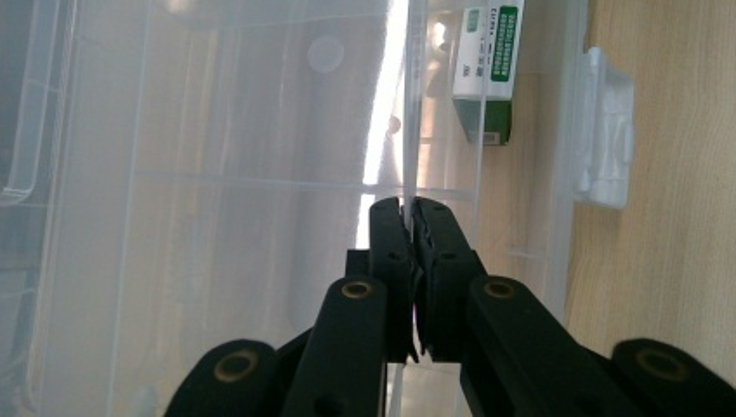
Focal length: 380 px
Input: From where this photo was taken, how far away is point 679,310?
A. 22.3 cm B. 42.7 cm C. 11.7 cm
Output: A
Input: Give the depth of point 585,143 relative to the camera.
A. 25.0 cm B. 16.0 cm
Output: B
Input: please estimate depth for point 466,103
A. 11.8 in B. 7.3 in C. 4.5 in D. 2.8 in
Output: B
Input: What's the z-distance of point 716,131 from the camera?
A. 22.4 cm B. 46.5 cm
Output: A
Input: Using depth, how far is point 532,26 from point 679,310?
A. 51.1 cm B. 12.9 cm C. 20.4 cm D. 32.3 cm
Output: C
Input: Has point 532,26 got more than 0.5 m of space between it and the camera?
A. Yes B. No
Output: B
